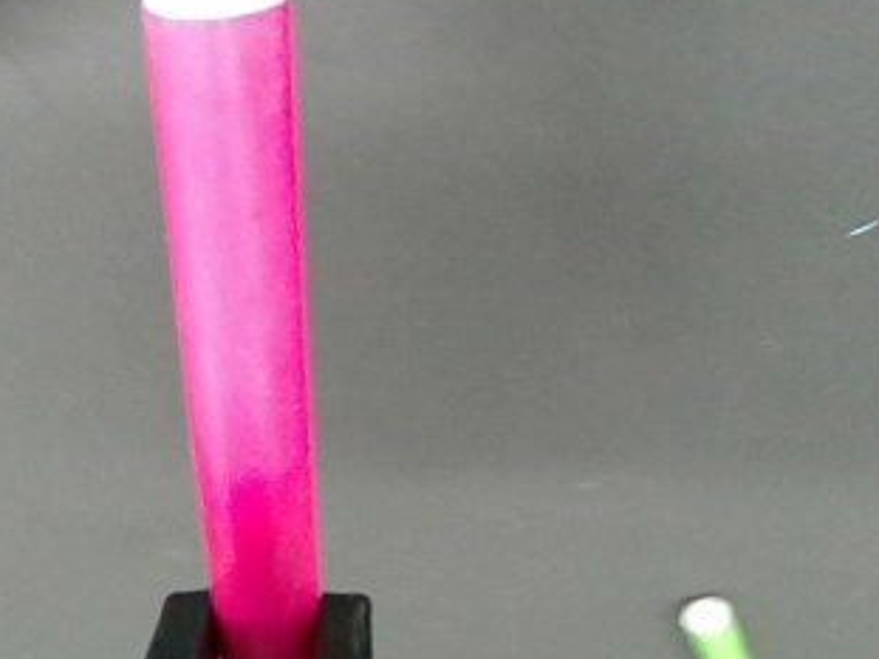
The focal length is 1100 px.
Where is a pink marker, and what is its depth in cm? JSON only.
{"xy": [213, 4], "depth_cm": 10.5}
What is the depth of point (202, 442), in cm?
13.5
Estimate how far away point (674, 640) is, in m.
0.450
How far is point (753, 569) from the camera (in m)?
0.426
